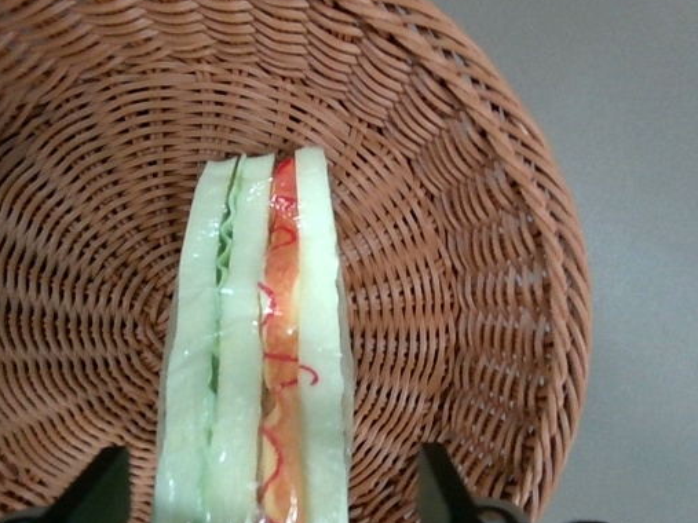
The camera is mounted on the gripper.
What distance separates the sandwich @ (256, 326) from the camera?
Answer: Roughly 0.154 m from the viewpoint.
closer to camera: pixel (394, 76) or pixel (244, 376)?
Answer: pixel (244, 376)
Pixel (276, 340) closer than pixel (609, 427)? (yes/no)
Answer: Yes.
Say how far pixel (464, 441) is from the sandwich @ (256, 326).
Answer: About 0.121 m apart.
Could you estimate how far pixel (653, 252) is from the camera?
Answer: It's roughly 0.250 m from the lens.
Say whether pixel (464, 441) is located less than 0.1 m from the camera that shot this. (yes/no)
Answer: No.
